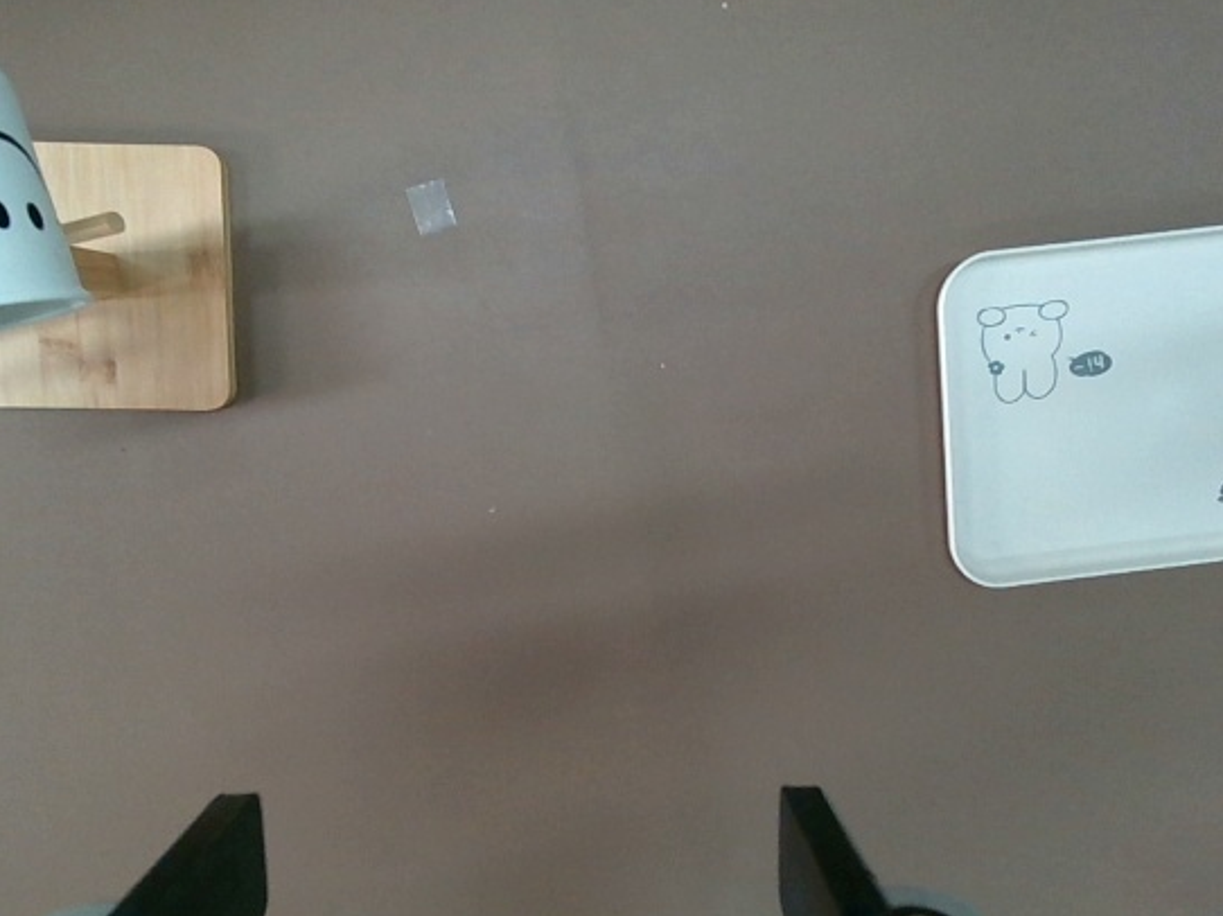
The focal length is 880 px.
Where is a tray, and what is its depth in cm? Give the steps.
Pixel: (1120, 373)
Edges: (1107, 241), (1143, 566)
Size in the image = √((1143 - 1107)² + (566 - 241)²) = 327 px
Physical size ≈ 21.8 cm
Depth = focal length · physical size / size in the image = 880 · 21.8 / 327 = 58.7 cm
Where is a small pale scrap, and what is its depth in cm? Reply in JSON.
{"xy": [432, 208], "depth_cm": 54.4}
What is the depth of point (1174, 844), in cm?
62.4
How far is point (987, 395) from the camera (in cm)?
56.7
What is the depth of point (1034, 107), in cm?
54.1
